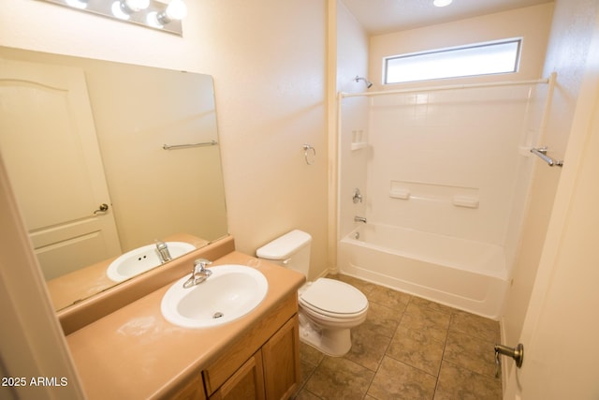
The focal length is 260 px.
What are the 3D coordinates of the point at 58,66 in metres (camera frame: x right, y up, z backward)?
(-0.82, 0.45, -0.89)

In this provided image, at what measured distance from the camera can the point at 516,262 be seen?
6.26 feet

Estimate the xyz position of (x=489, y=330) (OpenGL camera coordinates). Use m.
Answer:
(1.44, -0.99, -1.99)

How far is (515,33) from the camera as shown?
2301 mm

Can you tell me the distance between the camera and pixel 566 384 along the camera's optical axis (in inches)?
17.2

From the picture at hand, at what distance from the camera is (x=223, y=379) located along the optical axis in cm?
96

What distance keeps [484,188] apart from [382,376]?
208 cm

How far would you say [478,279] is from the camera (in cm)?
211

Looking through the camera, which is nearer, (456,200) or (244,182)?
(244,182)

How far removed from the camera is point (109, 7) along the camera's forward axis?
95 cm

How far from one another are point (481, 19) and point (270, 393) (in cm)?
334

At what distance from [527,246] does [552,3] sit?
2.05 meters

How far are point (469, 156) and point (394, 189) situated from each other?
0.82 meters

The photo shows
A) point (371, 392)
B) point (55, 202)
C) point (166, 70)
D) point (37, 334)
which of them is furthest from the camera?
point (371, 392)

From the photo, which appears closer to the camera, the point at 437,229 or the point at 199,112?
the point at 199,112

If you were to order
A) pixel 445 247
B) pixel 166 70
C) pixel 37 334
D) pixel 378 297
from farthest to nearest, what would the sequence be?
pixel 445 247, pixel 378 297, pixel 166 70, pixel 37 334

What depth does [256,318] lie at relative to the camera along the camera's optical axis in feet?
3.37

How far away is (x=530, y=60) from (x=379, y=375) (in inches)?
113

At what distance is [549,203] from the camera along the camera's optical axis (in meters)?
1.22

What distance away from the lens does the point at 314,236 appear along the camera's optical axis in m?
2.41

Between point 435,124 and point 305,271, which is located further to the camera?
point 435,124

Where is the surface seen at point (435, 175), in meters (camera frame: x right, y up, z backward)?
(1.50, 0.27, -2.87)

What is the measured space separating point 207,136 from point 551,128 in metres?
1.97
